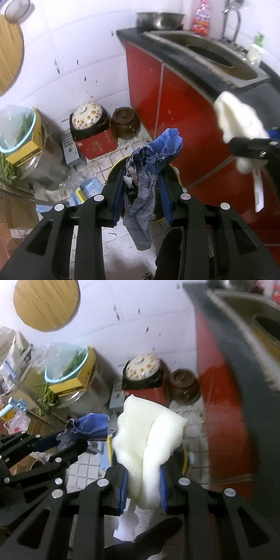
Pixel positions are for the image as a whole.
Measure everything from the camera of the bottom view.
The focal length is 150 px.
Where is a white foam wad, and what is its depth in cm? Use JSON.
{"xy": [147, 443], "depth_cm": 11.4}
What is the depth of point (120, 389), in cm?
108.8
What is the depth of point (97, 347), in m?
0.907
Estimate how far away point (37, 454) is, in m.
1.171
